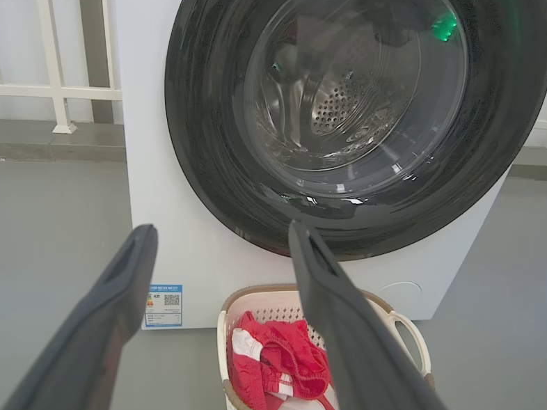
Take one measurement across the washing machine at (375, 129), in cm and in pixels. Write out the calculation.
Physical size ≈ 51.3 cm
Opposite edges: (125, 129), (530, 129)
Apparent size = 530 - 125 = 405 px
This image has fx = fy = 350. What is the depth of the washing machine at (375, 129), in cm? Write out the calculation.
Distance from the camera = focal length * physical size / apparent size = 350 * 51.3 / 405 = 44.3 cm
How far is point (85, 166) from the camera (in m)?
1.136
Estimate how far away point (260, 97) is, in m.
0.451
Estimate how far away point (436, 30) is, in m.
0.413
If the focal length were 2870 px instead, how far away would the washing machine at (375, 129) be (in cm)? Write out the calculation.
Distance from the camera = focal length * physical size / apparent size = 2870 * 51.3 / 405 = 363.5 cm
